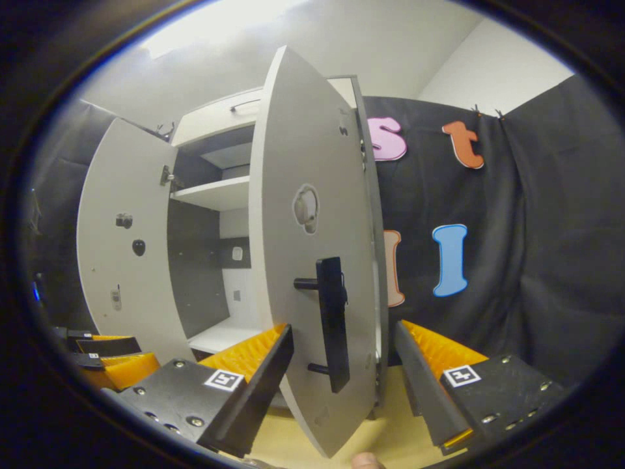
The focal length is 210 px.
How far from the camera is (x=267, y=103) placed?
16.3 cm

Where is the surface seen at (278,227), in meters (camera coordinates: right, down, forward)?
(-0.027, -0.006, 0.167)

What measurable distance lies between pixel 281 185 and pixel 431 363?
0.590 ft

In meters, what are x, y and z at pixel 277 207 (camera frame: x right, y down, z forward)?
(-0.029, -0.025, 0.168)

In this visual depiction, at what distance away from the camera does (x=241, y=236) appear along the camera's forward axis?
2.325 feet

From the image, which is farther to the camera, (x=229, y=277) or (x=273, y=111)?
(x=229, y=277)

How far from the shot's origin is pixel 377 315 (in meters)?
0.341

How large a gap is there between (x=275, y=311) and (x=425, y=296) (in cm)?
68.0

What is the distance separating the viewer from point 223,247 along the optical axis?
0.715 metres

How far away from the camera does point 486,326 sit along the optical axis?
20.87 inches

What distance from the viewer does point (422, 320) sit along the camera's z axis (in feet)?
2.090

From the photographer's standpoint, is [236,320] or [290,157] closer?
[290,157]

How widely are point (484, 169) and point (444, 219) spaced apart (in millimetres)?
319

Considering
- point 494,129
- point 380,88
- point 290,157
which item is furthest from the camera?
point 380,88

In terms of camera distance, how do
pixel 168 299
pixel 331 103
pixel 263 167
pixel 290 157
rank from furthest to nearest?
1. pixel 168 299
2. pixel 331 103
3. pixel 290 157
4. pixel 263 167

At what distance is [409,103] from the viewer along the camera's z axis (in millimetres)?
734

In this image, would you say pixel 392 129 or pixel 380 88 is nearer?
pixel 392 129

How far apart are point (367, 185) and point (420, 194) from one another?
0.418 meters

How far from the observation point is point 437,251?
633 mm

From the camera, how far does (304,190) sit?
203mm

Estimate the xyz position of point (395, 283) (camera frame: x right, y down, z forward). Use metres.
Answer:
(0.288, 0.194, 0.675)

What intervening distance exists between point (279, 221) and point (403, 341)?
0.139 m

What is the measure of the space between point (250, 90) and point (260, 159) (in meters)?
0.519
